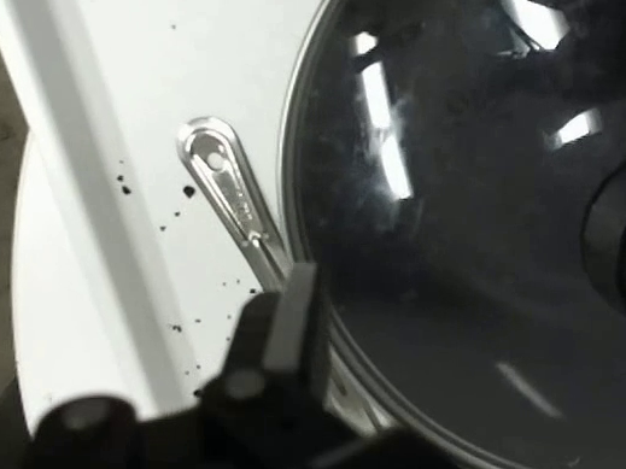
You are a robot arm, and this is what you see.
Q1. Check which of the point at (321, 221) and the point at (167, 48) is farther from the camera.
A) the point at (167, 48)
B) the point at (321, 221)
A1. A) the point at (167, 48)

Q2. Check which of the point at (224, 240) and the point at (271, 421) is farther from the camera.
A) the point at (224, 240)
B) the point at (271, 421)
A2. A) the point at (224, 240)

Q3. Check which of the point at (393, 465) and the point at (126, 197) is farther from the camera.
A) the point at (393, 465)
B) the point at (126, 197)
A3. B) the point at (126, 197)

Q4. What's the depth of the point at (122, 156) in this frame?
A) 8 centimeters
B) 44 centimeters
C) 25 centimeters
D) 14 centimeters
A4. B) 44 centimeters

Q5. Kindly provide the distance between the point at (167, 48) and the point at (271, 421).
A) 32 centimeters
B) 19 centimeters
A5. A) 32 centimeters

